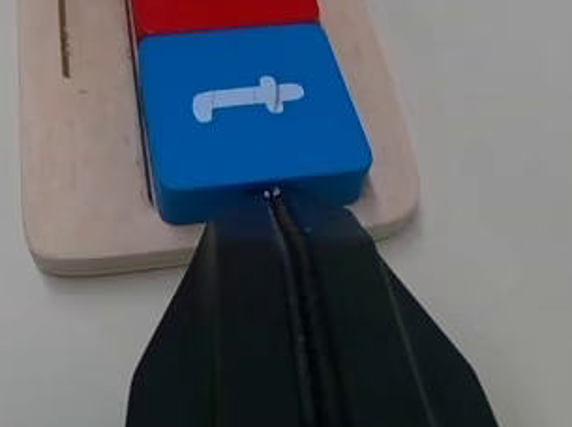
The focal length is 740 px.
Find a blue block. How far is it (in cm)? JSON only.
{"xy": [248, 107], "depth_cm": 11.6}
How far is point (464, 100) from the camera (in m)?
0.137
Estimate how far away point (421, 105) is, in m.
0.136
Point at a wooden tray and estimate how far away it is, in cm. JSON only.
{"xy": [92, 221], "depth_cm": 11.6}
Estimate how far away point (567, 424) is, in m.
0.110
